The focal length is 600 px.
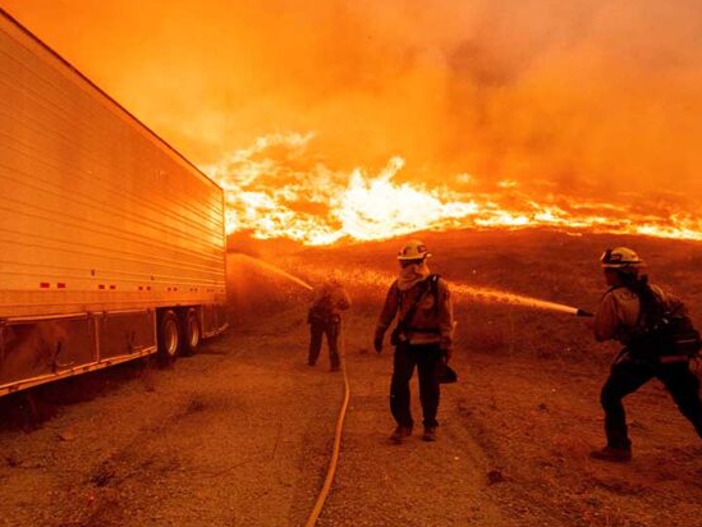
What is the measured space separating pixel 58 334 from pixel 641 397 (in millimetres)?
9083

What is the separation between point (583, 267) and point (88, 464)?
21.3 m

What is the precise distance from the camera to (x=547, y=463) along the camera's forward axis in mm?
5805

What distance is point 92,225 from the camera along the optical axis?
873 cm

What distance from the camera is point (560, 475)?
214 inches

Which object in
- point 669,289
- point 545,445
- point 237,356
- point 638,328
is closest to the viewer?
point 638,328

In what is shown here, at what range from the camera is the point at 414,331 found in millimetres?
6586

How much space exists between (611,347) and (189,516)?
12.5 metres

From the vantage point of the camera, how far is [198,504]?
4.80 m

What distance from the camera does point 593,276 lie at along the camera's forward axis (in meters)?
22.0

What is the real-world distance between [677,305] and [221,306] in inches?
571

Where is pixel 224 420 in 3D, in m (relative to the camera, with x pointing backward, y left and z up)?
(-7.77, 1.62, -2.01)

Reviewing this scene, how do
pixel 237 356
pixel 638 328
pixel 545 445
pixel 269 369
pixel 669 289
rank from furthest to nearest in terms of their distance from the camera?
pixel 669 289
pixel 237 356
pixel 269 369
pixel 545 445
pixel 638 328

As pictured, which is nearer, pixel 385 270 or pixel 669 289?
pixel 669 289

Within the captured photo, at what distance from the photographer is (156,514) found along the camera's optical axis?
4599mm

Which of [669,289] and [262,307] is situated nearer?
[669,289]

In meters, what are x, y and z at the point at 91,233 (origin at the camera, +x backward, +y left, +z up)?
(-8.66, 3.71, 0.43)

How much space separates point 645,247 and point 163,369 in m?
23.0

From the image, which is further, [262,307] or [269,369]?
[262,307]

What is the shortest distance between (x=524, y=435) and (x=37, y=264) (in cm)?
607

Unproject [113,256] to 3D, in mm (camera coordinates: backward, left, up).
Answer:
(-9415, 3694, 112)

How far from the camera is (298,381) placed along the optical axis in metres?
10.8

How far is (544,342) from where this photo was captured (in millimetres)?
16029
